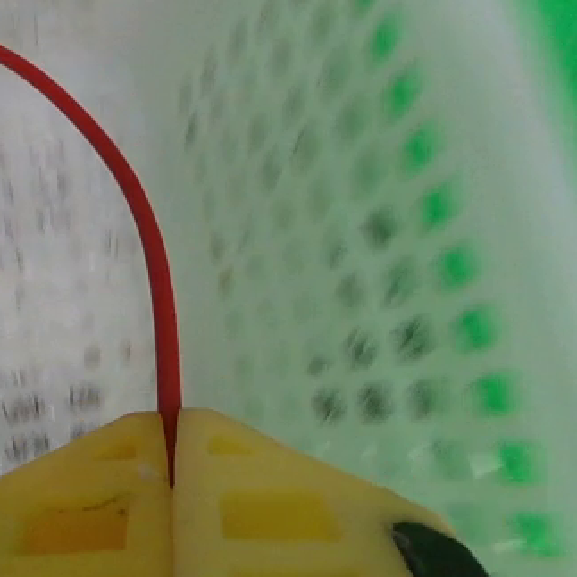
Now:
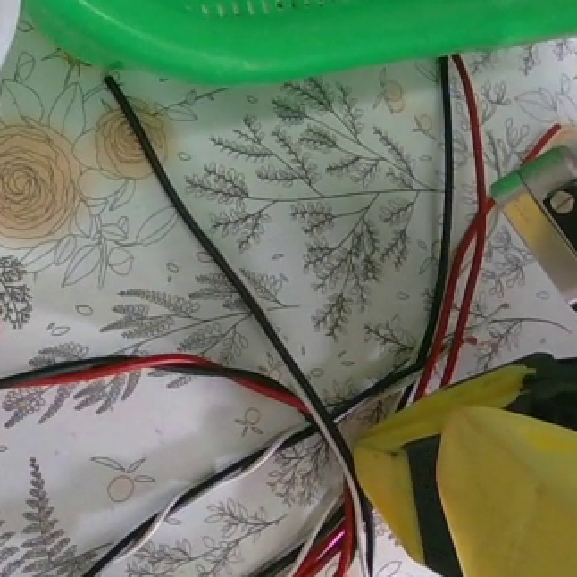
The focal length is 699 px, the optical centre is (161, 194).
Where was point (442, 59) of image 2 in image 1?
out of view
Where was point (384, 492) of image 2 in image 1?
out of view
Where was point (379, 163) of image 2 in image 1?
out of view
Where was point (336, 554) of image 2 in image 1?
out of view
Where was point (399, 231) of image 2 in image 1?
out of view
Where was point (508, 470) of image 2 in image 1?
on the gripper
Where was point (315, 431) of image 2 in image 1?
out of view
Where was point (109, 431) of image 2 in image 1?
out of view
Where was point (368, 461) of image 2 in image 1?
out of view
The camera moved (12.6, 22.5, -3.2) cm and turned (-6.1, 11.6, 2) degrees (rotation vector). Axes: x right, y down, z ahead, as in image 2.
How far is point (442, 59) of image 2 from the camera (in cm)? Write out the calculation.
Same point in image 1: out of view, so can't triangulate
Estimated depth ≈ 30.6 cm
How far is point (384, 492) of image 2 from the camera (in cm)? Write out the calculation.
Same point in image 1: out of view, so can't triangulate
Estimated depth ≈ 21.0 cm
